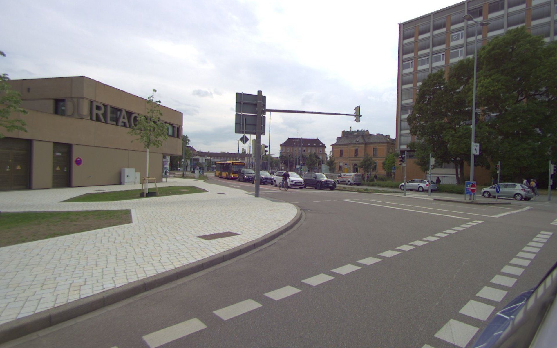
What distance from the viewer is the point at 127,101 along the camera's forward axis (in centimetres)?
2422

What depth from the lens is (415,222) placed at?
29.1 feet

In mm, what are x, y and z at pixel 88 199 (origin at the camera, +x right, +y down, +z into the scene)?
(-9241, 1374, 14269)

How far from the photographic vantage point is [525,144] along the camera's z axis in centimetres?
3275

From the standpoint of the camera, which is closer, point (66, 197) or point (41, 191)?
point (66, 197)

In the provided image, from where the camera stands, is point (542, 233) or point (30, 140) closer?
point (542, 233)

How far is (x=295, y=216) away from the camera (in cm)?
919

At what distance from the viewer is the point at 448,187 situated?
33.4 metres

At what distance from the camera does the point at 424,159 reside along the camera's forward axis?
119 feet

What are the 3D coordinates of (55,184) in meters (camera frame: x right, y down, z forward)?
(-14.24, 0.83, 18.73)

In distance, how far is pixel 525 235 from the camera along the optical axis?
7.33m

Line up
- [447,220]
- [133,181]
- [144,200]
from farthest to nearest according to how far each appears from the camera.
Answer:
[133,181] → [144,200] → [447,220]

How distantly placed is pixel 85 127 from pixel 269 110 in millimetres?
13372

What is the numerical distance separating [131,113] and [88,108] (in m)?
4.39

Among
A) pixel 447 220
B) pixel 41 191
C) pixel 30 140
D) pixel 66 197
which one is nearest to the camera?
pixel 447 220

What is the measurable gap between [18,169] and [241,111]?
13.2 metres

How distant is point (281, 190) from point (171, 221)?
46.0 feet

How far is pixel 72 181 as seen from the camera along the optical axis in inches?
767

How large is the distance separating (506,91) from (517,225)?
34120 millimetres

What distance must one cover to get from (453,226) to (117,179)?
23433 mm

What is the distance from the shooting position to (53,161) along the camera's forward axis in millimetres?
18561

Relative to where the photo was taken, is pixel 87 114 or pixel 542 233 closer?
pixel 542 233

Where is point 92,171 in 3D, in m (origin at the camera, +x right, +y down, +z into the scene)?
(-13.33, 0.08, 21.01)
